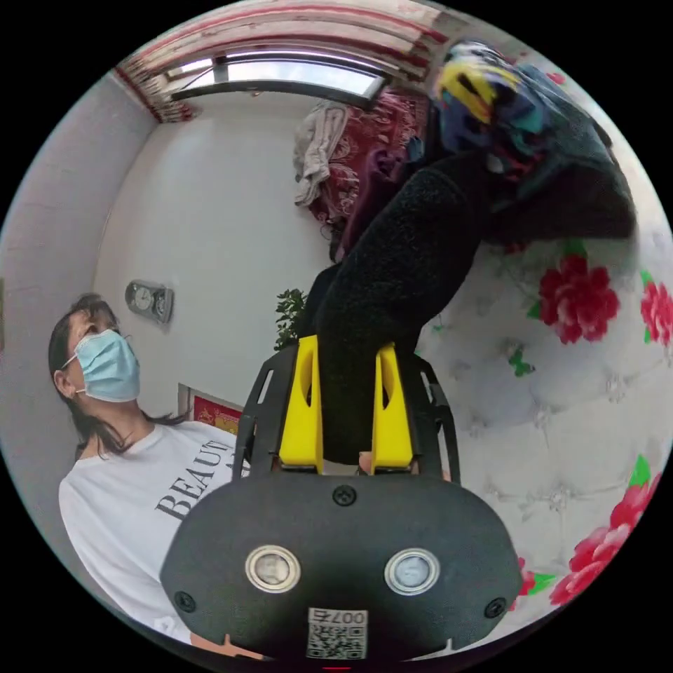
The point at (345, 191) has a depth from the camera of 2.9 feet.
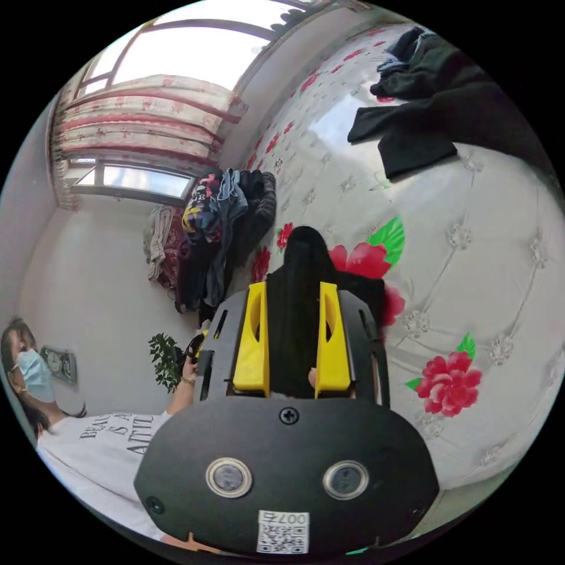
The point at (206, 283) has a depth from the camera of 3.2 feet.
